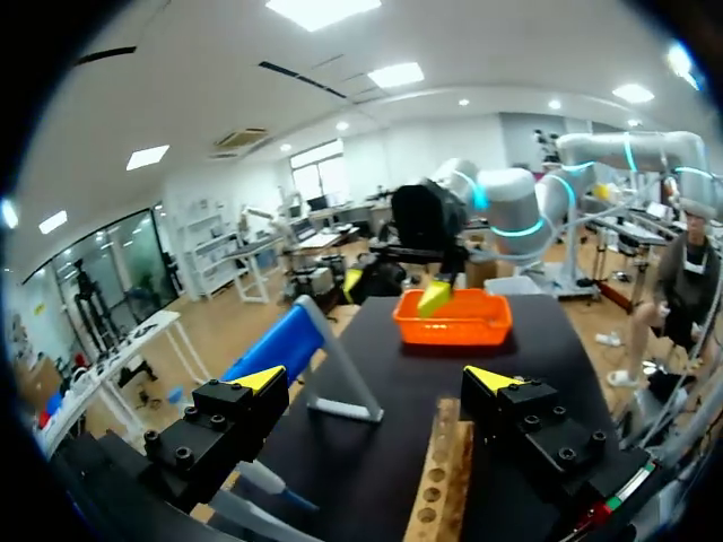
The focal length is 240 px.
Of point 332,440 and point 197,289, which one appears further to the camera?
point 197,289

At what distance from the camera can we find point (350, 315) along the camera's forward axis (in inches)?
91.64

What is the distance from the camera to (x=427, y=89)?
2692 millimetres

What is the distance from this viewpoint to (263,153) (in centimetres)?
428.9

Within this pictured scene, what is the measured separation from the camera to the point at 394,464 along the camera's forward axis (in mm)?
318

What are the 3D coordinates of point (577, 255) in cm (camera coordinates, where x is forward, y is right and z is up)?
(253.9, 297.2, 39.2)

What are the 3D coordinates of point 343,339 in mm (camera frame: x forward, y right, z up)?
(691, -87, -167)

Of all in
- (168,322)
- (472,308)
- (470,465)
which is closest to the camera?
(470,465)

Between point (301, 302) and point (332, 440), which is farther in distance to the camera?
point (332, 440)

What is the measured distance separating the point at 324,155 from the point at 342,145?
1.854ft

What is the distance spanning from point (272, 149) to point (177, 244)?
2777 millimetres

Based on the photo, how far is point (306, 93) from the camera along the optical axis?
2273 millimetres

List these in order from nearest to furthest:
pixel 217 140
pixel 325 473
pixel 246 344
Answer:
1. pixel 325 473
2. pixel 246 344
3. pixel 217 140

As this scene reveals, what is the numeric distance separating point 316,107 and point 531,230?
382.9cm

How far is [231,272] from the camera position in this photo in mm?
4119

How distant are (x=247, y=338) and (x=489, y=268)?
2596 millimetres

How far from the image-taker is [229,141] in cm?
295.6

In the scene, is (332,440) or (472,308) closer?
(332,440)

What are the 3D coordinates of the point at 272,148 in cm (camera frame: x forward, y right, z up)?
(421.4, -214.9, 286.6)

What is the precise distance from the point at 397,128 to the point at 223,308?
4925 mm

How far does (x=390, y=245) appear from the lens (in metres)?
0.320

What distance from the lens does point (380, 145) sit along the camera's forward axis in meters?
4.791

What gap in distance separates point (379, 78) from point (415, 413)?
3.321m
